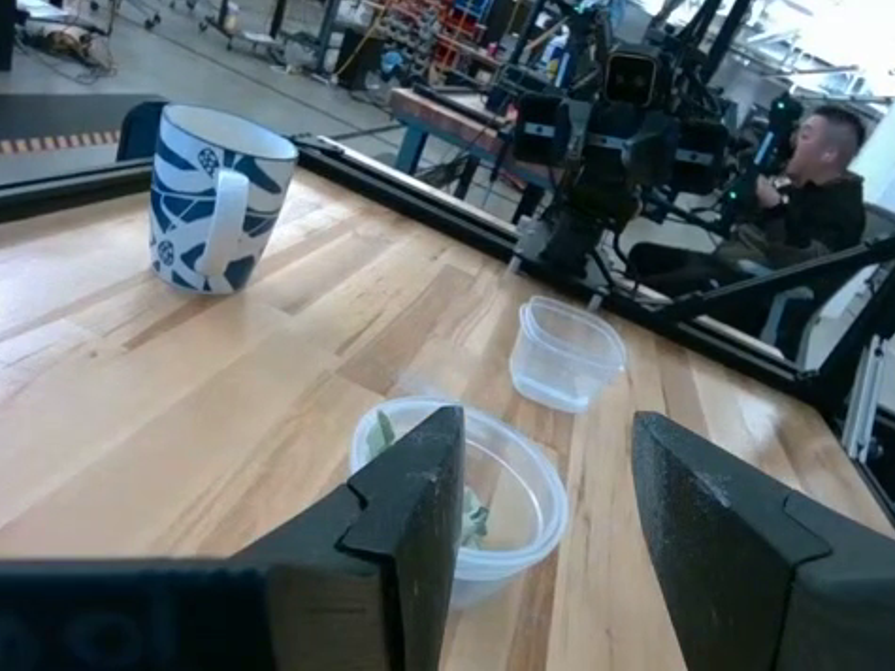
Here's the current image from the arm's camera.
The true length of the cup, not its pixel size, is 4.8 inches.
